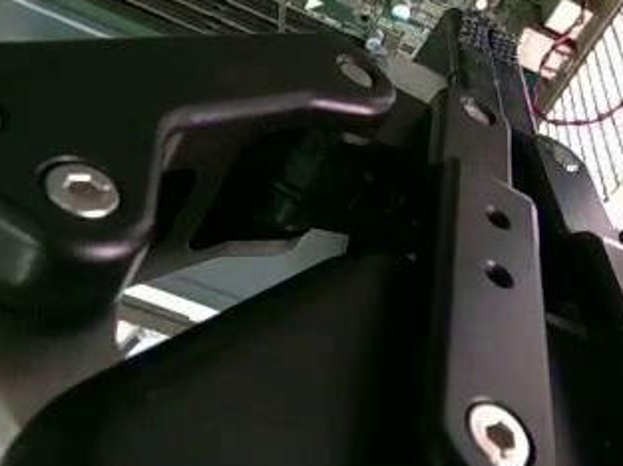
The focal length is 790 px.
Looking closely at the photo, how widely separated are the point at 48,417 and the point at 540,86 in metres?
0.31

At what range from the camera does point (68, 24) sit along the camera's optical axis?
1.202 ft

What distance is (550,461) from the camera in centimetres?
6.8

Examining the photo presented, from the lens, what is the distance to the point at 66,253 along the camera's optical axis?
7.2 cm

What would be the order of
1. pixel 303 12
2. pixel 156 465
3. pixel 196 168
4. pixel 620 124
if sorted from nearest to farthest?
pixel 156 465 < pixel 196 168 < pixel 620 124 < pixel 303 12

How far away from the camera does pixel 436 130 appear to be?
11.7 cm

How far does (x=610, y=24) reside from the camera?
29.4 centimetres

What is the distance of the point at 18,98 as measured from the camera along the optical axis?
83 millimetres

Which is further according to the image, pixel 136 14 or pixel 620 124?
pixel 136 14

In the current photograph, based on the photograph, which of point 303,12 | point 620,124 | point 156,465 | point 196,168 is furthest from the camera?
point 303,12

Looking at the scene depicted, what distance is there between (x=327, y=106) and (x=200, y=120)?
0.02 meters

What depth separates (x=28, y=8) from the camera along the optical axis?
363mm

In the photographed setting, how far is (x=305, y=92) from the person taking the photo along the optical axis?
10.7 cm

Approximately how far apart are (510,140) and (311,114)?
4.2 centimetres

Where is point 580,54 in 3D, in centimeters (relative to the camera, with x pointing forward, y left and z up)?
(31.0, -11.0, 7.3)

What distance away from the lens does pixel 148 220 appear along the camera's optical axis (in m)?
0.08

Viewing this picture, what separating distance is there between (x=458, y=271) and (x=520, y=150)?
54 millimetres

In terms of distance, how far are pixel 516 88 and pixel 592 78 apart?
0.16 meters

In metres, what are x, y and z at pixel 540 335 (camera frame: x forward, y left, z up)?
(0.082, -0.024, -0.011)

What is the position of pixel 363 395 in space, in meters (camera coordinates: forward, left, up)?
(0.077, -0.005, -0.016)

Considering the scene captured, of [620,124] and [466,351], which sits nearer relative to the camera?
[466,351]

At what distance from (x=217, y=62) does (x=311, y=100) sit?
0.043 ft
